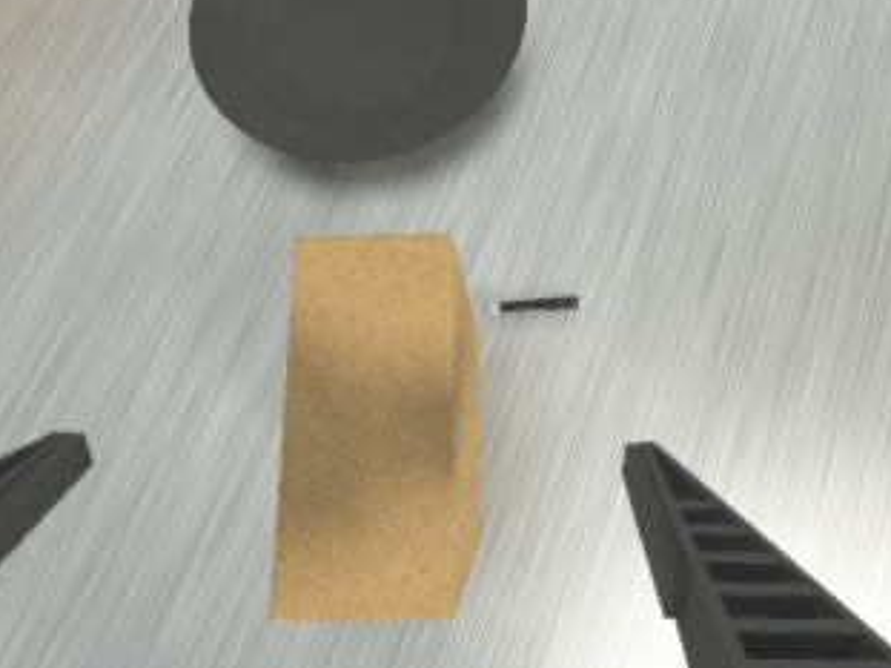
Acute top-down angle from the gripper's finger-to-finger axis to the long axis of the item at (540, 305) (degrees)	4 deg
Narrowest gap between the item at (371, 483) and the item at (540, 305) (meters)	0.005 m
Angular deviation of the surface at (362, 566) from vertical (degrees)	90 deg
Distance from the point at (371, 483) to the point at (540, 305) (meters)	0.125 m
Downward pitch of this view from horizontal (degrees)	77 deg
